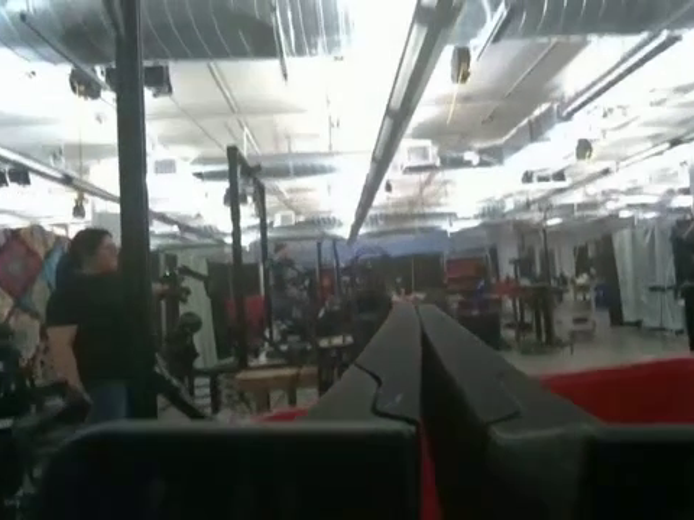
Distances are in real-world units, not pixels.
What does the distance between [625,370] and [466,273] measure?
5.051 m

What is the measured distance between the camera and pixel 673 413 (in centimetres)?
54.4

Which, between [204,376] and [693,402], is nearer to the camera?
[693,402]

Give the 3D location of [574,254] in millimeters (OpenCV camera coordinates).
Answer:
(2674, -60, 5377)

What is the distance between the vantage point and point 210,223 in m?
5.092

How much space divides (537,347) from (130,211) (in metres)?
5.394

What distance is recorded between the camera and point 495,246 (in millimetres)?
5506

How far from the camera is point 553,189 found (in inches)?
216.26

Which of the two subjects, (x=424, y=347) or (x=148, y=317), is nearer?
(x=424, y=347)

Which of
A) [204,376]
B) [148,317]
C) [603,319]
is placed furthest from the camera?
[603,319]

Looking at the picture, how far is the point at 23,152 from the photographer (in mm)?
3947

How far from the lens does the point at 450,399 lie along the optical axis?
0.241ft

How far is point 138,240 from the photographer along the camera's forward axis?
0.799 meters

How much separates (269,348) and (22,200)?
3.101 m

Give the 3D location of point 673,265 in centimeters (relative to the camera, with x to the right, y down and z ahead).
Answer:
(268.0, 4.2, 372.1)

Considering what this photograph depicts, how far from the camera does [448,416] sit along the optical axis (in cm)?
7.4

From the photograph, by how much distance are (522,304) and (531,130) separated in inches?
77.50

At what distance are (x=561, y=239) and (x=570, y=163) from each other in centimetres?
87.8

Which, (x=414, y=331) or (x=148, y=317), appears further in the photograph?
(x=148, y=317)

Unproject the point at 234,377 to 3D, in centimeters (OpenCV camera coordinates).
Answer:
(-48.5, 51.4, 206.4)

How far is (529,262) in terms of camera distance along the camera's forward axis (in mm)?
5444

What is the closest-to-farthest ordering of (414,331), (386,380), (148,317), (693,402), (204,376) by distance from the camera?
(386,380), (414,331), (693,402), (148,317), (204,376)
